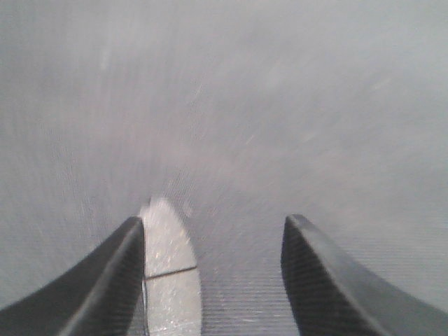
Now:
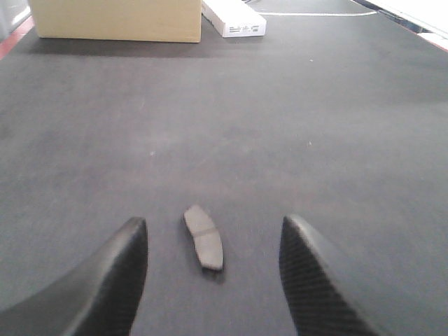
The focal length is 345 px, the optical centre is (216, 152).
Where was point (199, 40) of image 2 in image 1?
out of view
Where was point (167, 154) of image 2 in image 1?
[132, 68]
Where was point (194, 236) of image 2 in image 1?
[149, 278]
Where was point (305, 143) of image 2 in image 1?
[373, 83]
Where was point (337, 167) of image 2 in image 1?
[422, 142]
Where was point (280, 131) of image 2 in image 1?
[334, 50]
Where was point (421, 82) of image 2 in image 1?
out of view
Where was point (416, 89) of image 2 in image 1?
out of view
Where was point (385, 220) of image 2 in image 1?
out of view
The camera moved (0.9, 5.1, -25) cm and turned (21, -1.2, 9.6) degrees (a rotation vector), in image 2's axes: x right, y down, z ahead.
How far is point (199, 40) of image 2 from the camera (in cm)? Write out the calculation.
Same point in image 1: out of view, so can't triangulate
Estimated depth ≈ 101.9 cm
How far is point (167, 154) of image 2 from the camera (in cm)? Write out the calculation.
Same point in image 1: (132, 68)
Lens distortion: small
Without the rotation = (132, 68) rotated by (-21, 1.2, -9.6) degrees = (139, 210)
Parallax in y = 210 − 154 = 56 px
Pixels from centre = 210 − 152 = 58 px
Depth = (focal length × move down − pixels from centre × move ahead) / parallax = (345 × 5.1 − 58 × (-25)) / 56 = (1759.5 − (-1450)) / 56 = 3209.5 / 56 = 57.3 cm
